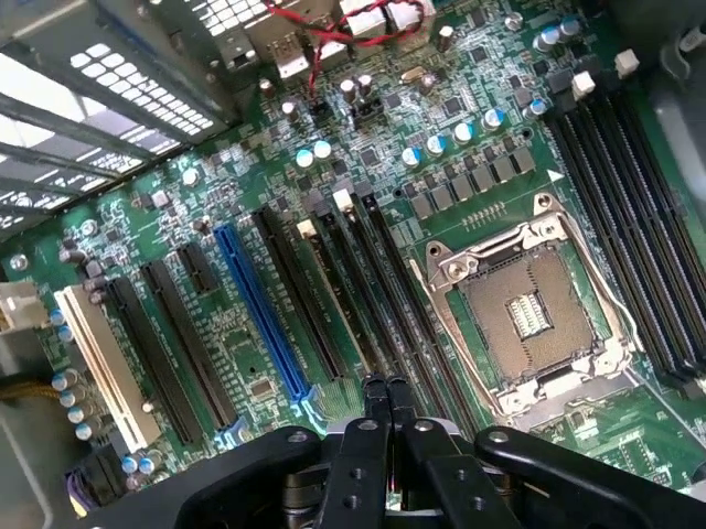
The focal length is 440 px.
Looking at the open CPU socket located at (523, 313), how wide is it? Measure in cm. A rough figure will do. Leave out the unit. 8
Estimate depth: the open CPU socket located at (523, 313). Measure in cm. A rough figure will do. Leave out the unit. 21
